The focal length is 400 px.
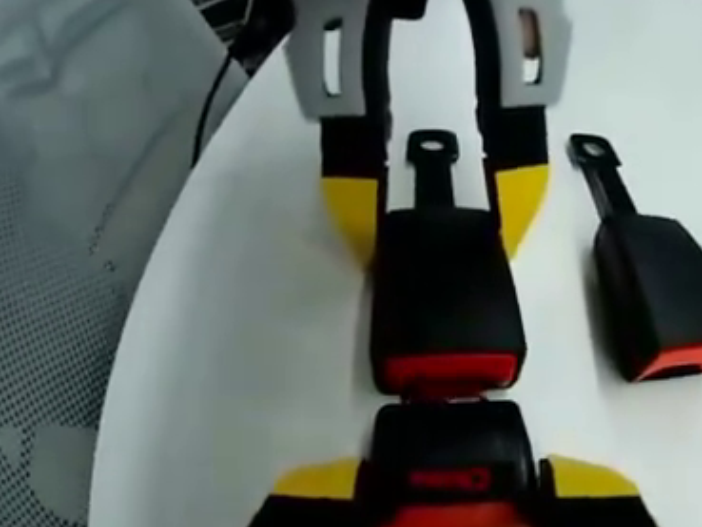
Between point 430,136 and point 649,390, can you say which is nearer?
point 649,390

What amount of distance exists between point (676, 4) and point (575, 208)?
73.9cm

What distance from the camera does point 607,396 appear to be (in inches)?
4.76

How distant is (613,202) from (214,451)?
209mm

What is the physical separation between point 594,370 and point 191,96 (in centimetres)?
31.7

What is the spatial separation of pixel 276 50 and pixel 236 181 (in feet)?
0.649

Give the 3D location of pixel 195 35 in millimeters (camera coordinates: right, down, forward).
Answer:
(-138, -184, 275)

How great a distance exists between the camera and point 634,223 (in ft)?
0.453

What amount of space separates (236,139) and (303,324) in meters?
0.153

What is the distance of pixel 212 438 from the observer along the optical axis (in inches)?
5.49

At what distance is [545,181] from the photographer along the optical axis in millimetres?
131

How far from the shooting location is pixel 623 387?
12.1 centimetres

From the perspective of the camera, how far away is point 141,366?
0.164 meters

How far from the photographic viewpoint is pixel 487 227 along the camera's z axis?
146mm

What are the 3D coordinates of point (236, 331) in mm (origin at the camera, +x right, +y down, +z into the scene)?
(-50, 28, 166)

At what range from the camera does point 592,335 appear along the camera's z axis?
137mm

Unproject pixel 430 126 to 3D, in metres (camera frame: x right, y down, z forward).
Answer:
(0.046, -0.084, 0.232)

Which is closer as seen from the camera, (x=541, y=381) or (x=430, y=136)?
(x=541, y=381)

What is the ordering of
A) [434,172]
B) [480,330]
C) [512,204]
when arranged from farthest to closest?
[434,172]
[512,204]
[480,330]

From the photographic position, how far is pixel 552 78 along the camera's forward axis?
112mm

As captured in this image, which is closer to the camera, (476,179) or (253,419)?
(253,419)

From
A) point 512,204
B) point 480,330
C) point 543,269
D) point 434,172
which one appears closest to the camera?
point 480,330

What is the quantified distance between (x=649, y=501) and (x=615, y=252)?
3.91 inches
